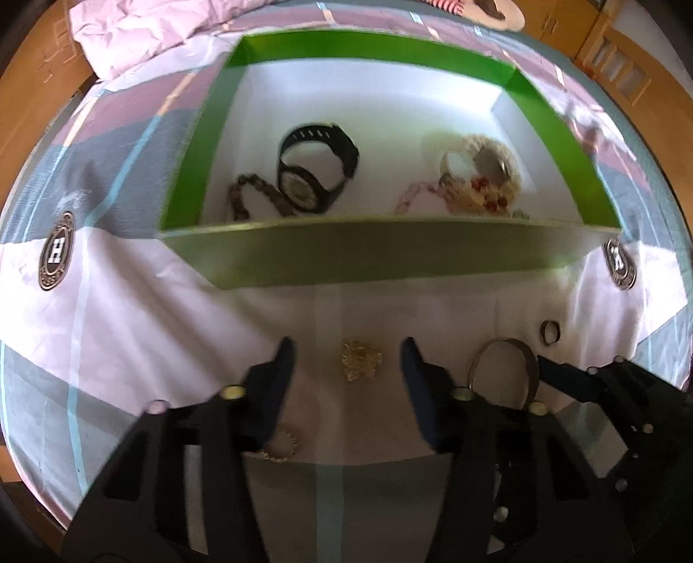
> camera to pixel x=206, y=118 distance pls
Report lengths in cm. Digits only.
11.5
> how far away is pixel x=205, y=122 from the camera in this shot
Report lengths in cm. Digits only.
11.5
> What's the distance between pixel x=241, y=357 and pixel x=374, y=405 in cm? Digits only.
7.8
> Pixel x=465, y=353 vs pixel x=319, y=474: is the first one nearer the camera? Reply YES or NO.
NO.
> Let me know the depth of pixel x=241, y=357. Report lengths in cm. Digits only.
13.6
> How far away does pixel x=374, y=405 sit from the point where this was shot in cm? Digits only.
13.4
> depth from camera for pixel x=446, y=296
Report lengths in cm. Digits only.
15.8
